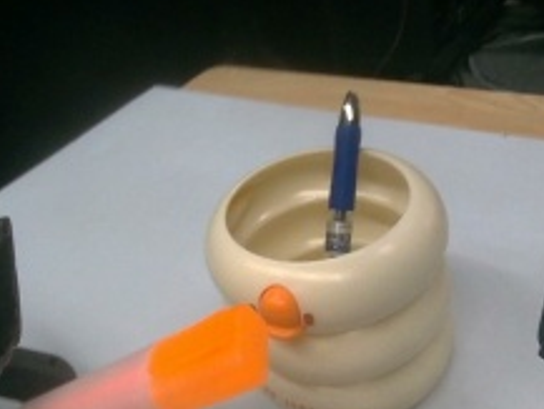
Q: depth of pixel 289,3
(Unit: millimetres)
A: It's 1648mm away.
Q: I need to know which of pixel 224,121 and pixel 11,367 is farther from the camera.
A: Pixel 224,121, by depth.
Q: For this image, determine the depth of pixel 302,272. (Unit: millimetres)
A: Looks like 201mm.
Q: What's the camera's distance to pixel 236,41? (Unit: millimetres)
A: 1693mm or so.
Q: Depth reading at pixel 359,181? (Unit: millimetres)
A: It's 271mm away.
